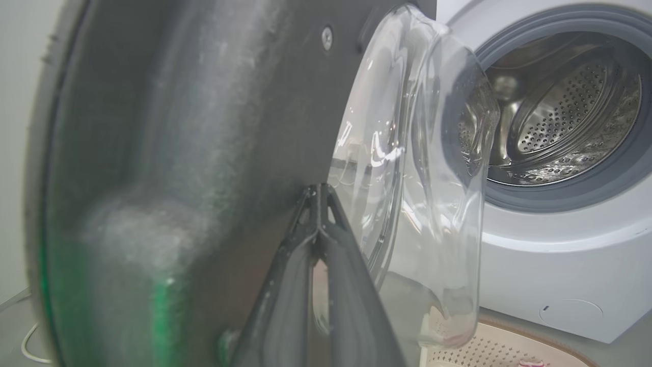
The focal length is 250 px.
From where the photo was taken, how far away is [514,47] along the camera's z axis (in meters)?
0.37

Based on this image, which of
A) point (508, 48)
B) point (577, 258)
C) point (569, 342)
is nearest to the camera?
point (508, 48)

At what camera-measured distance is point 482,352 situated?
1.577 feet

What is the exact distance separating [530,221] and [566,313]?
0.26 metres

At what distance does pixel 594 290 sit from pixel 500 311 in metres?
0.19

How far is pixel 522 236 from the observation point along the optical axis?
49.5 centimetres

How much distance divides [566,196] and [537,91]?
36.6cm

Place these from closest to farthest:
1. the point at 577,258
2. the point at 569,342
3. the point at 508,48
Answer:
the point at 508,48 → the point at 577,258 → the point at 569,342

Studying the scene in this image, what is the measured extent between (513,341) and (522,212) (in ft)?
0.79

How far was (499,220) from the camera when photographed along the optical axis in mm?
501

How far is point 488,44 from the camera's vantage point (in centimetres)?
38.6

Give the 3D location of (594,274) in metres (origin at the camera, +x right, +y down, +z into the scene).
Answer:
(0.526, 0.194, 0.458)

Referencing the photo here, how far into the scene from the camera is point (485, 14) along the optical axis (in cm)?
36.9

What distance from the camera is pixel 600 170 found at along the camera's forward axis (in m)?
0.42

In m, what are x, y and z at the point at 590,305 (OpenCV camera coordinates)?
(0.559, 0.275, 0.491)

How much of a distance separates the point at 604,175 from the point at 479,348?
0.40 metres

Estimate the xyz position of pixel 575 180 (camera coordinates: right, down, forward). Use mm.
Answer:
(467, 9, 446)

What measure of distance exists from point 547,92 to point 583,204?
36.5 cm

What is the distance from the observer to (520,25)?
359 millimetres

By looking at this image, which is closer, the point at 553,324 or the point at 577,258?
the point at 577,258

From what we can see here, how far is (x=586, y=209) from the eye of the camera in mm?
429

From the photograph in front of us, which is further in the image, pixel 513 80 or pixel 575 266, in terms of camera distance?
pixel 513 80
